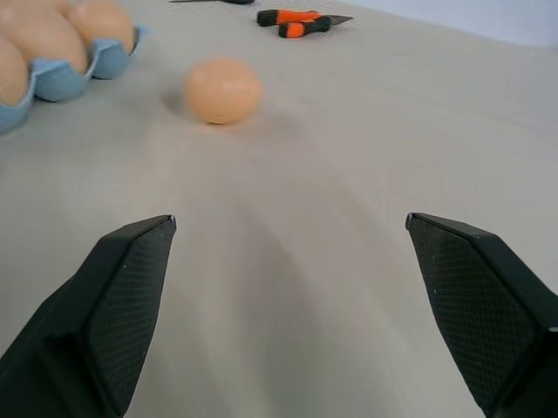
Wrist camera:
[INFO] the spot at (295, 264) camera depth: 6.0 inches
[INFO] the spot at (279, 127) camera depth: 9.5 inches
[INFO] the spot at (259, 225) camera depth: 6.5 inches
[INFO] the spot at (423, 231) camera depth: 3.7 inches
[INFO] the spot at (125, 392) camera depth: 2.7 inches
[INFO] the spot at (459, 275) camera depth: 3.0 inches
